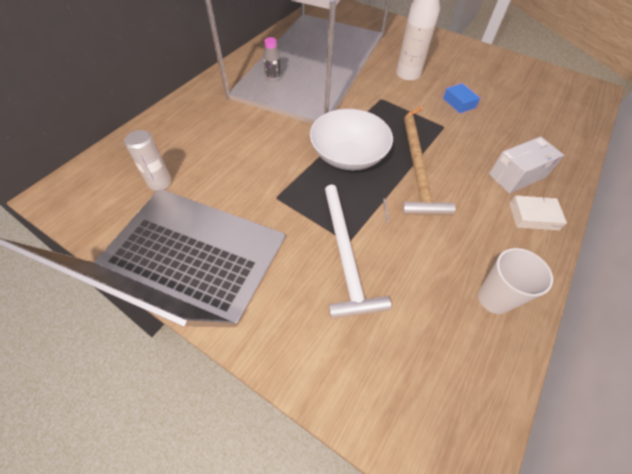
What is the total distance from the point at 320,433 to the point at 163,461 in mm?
1053

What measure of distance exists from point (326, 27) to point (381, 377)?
3.732 feet

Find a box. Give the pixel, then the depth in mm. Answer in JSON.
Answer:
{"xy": [537, 212], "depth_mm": 760}

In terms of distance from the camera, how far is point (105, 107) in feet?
2.820

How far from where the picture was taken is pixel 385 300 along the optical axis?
0.640 metres

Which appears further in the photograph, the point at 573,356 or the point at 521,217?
the point at 521,217

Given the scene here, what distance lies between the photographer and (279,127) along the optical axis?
0.934 metres

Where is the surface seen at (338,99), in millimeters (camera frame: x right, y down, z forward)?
(62, -385, 987)

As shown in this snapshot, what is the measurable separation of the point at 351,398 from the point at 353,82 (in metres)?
0.865

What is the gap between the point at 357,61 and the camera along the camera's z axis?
1.094 m

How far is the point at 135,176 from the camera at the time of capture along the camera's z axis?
0.827 metres

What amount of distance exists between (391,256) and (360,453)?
0.356 meters

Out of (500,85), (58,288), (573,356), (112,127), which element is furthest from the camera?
(58,288)

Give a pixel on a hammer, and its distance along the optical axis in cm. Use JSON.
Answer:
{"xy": [422, 179], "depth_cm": 81.0}

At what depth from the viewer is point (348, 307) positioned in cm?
63.0

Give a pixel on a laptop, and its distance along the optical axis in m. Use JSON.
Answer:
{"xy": [177, 262], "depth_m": 0.688}

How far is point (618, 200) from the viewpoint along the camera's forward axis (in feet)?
2.492

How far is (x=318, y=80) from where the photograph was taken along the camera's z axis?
3.392 feet

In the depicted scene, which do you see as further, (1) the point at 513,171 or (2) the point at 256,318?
(1) the point at 513,171

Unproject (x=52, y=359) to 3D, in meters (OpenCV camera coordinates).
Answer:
(-1.090, 0.509, 1.462)
